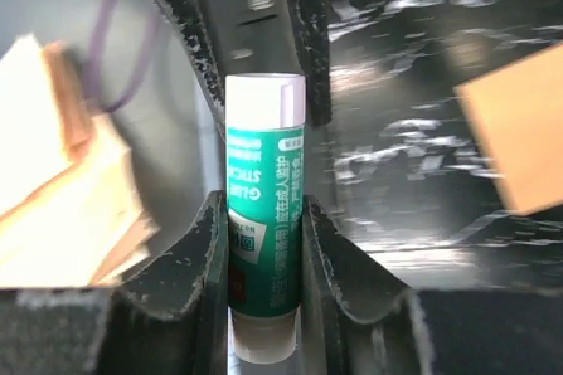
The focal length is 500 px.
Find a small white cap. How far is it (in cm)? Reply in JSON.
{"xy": [263, 102], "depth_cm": 11.0}
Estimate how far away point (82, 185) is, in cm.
53.1
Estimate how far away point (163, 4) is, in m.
0.110
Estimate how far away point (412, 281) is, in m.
0.405
